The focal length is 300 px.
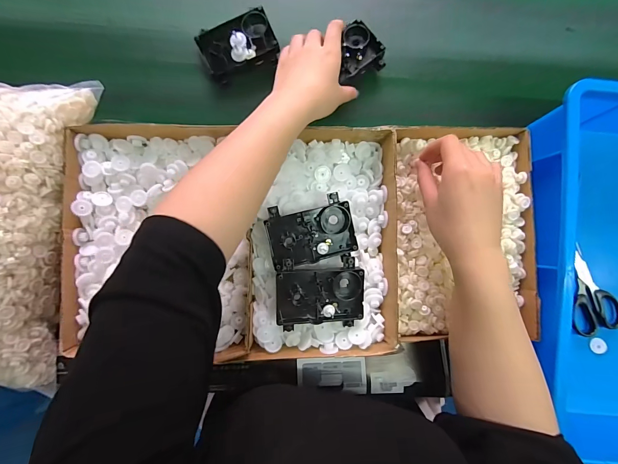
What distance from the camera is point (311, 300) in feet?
1.181

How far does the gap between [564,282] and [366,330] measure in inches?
8.51

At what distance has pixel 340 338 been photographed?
361mm

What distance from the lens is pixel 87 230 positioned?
0.357 m

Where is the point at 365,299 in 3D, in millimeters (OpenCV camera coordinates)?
(70, 83, 376)

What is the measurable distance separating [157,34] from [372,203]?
36.8 cm

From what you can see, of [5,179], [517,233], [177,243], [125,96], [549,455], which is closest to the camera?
[177,243]

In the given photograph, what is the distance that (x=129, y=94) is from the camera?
0.410 m

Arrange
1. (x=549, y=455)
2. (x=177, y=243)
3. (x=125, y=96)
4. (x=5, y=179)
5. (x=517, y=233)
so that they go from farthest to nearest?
(x=125, y=96)
(x=517, y=233)
(x=5, y=179)
(x=549, y=455)
(x=177, y=243)

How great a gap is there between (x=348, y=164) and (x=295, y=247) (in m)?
0.125

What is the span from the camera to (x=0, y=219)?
0.985 ft

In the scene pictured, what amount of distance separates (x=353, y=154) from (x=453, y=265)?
17.8cm

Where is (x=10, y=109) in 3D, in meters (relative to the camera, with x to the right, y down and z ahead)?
(-0.303, -0.125, 0.309)

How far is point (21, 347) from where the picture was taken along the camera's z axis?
0.314m

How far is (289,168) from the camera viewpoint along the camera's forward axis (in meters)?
0.369

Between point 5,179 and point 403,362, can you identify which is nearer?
point 5,179

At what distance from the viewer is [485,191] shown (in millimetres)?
291

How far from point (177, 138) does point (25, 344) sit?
27.3 centimetres

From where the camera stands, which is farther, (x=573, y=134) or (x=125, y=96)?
(x=125, y=96)

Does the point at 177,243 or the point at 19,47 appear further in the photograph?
the point at 19,47

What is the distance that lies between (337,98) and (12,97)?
34.2 cm

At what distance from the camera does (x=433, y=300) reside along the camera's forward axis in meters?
0.370

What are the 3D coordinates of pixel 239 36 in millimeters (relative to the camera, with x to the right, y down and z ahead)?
(-89, -251, 389)
